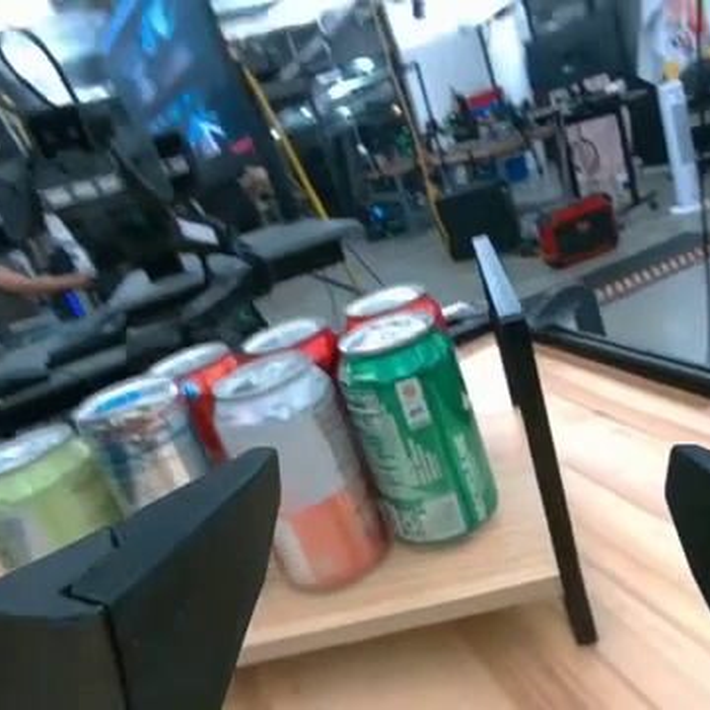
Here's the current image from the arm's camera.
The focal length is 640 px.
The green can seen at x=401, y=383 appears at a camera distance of 0.318 m.
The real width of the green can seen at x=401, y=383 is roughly 0.062 m.
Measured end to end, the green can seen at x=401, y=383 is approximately 0.127 m.
